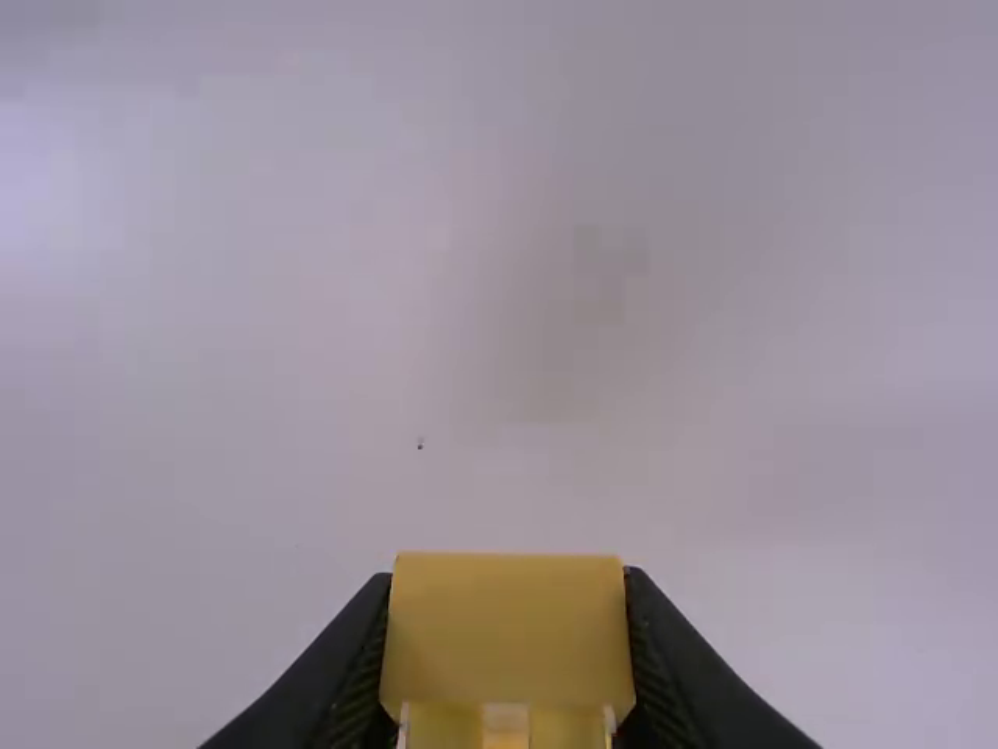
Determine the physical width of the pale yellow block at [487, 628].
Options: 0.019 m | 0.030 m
0.019 m
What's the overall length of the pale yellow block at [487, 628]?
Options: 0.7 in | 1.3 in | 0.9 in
1.3 in
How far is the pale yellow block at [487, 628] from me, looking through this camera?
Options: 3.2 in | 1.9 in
3.2 in
